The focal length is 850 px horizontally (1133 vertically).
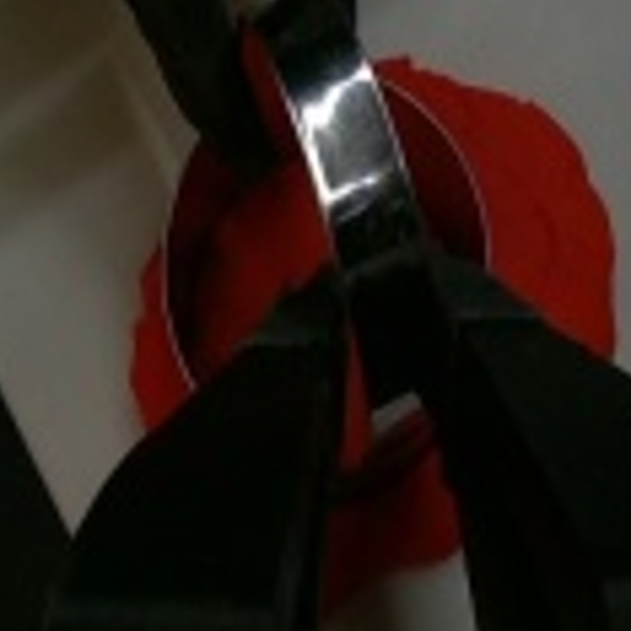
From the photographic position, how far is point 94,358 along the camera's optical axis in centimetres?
17.4

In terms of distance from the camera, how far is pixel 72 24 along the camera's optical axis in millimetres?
190

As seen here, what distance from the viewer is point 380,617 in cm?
15.5

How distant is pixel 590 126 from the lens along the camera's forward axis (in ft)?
0.57

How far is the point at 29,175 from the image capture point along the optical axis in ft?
0.60

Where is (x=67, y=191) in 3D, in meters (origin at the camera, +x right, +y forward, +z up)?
(-0.053, 0.182, 0.020)

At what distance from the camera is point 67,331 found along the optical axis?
0.575 ft

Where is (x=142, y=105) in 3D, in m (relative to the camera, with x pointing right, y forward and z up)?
(-0.038, 0.184, 0.035)

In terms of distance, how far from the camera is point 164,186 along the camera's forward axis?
0.18 m

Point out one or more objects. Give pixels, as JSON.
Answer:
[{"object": "thin metal cookie cutter", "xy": [347, 121]}]

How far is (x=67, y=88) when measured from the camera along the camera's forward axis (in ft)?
0.61
